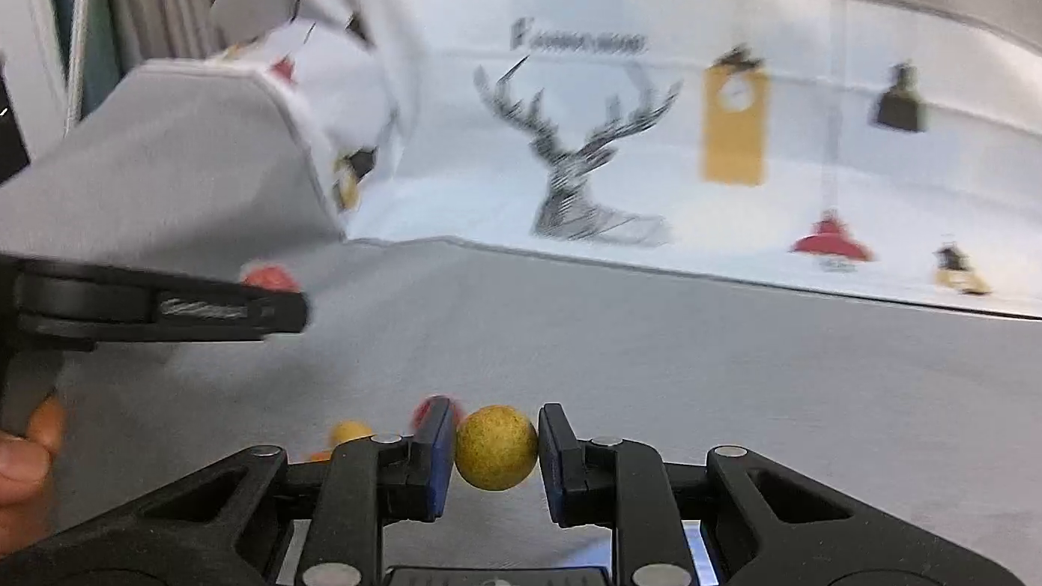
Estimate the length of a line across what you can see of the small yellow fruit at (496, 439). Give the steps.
Physical size ≈ 2.2 cm
Edges: (496, 405), (496, 490)
Size in pixels = 490 - 405 = 85 px
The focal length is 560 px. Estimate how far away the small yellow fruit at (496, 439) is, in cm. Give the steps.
Depth = focal length × physical size / size in pixels = 560 × 2.2 / 85 = 14.5 cm
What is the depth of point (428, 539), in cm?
26.7
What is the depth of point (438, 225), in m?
0.506
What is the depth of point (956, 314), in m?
0.351
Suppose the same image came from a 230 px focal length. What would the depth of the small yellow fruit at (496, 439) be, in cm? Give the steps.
Depth = focal length × physical size / size in pixels = 230 × 2.2 / 85 = 6.0 cm
